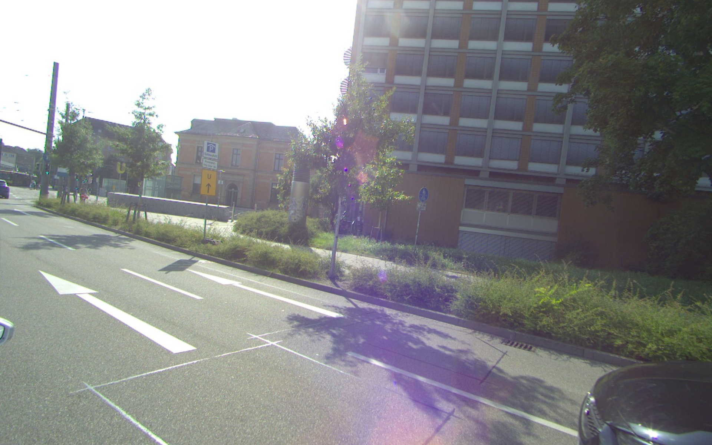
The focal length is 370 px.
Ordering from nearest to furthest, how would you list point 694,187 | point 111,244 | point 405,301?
point 405,301, point 694,187, point 111,244

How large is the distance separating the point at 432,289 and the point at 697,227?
63.4 ft

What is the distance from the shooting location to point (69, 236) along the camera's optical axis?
12.6 meters

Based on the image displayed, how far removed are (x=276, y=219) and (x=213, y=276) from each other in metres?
10.7

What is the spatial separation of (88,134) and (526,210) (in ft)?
92.8

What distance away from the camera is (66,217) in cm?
1979

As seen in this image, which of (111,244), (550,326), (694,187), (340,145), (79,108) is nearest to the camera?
(550,326)

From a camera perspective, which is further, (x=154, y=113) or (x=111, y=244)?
(x=154, y=113)

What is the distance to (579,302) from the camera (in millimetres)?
6549

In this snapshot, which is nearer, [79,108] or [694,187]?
[694,187]

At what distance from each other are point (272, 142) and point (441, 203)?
1335 inches

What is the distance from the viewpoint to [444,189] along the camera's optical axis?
2382cm

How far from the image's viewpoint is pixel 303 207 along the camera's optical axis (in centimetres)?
1882

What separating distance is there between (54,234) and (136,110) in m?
6.59

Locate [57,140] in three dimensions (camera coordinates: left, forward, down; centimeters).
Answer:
(1923, 2345, -569)

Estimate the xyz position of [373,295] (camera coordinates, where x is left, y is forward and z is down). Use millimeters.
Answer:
(-371, 8289, 1382)

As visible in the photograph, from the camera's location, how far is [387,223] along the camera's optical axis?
24.7 metres

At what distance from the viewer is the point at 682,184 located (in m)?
10.3

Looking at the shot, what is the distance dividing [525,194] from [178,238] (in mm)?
19669

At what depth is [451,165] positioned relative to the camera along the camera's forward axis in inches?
1392

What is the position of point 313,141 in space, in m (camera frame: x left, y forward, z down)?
(1.07, 8.97, -2.14)

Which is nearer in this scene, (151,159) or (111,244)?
(111,244)

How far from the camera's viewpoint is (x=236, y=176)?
51486 millimetres
